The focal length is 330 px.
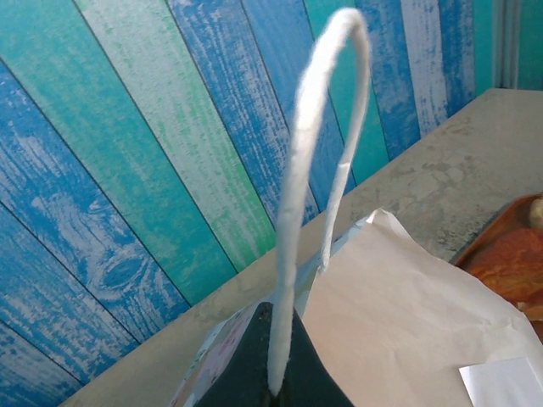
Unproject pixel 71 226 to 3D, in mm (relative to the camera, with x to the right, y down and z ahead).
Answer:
(-262, 30, 427)

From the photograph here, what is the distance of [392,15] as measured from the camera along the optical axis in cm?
57.0

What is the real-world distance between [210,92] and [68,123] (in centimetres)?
18.2

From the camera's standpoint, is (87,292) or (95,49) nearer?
(95,49)

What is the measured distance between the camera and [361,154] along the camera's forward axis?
63.6cm

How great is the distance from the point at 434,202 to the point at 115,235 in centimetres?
48.3

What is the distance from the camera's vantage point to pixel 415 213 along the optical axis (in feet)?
1.71

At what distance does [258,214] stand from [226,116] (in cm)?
17.2

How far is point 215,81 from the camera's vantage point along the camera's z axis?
1.509ft

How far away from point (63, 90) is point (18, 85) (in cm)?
4.1

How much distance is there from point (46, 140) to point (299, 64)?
361 mm

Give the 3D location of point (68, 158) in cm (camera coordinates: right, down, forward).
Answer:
(-25.0, -5.6, 40.1)

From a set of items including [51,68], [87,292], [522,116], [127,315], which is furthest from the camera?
[522,116]

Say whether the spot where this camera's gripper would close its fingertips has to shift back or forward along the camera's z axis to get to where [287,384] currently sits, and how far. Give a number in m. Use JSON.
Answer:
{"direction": "back", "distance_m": 0.039}

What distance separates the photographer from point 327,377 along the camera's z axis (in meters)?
0.06

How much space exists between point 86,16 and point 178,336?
0.43m

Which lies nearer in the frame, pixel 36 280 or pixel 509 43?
pixel 36 280

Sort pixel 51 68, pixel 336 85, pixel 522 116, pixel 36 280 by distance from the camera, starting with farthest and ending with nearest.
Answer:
pixel 522 116 → pixel 336 85 → pixel 36 280 → pixel 51 68

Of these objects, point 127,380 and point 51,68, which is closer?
point 51,68

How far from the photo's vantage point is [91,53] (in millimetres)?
380

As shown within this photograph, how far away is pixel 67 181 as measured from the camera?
409 mm

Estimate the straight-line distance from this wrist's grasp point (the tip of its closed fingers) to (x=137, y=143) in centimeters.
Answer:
40.1

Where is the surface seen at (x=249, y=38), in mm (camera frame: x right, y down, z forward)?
(-34, -232, 463)

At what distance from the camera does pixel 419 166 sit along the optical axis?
1.996 feet

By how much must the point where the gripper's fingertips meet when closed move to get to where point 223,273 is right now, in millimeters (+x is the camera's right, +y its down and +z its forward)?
(-85, 85, 469)

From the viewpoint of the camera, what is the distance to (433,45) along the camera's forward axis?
639mm

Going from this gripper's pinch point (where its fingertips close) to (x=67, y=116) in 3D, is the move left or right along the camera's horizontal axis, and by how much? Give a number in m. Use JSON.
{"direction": "left", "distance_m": 0.243}
